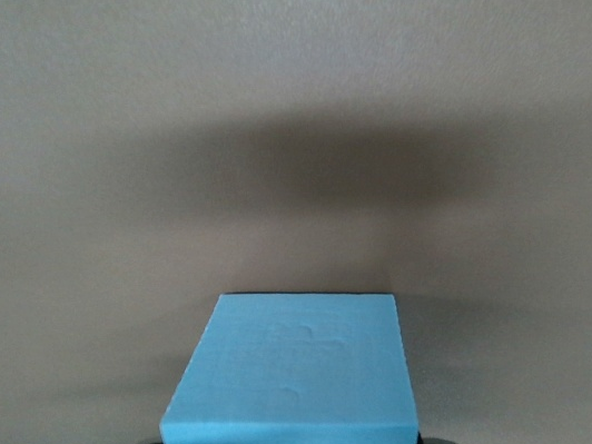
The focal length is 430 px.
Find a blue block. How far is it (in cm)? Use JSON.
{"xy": [290, 416], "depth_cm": 10.7}
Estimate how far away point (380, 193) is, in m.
0.137
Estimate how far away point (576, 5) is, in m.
0.115
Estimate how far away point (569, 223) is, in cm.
13.9
